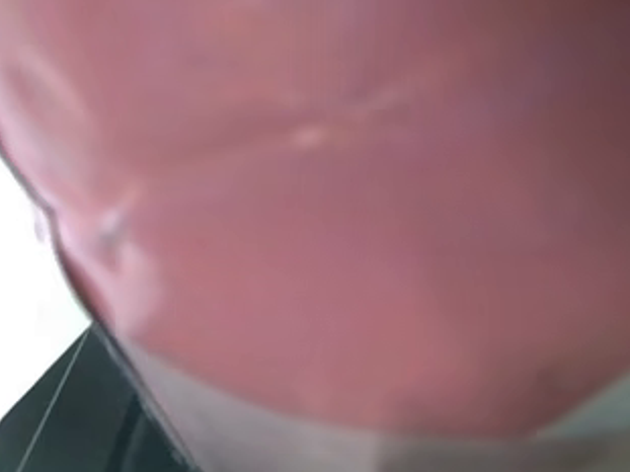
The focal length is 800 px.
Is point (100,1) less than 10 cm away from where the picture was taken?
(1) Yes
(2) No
1
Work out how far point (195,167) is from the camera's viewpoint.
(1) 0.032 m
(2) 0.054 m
2
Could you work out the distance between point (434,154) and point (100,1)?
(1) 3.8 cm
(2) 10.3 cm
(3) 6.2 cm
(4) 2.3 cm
4
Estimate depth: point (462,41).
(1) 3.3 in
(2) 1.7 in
2
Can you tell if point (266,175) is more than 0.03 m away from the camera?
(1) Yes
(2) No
1
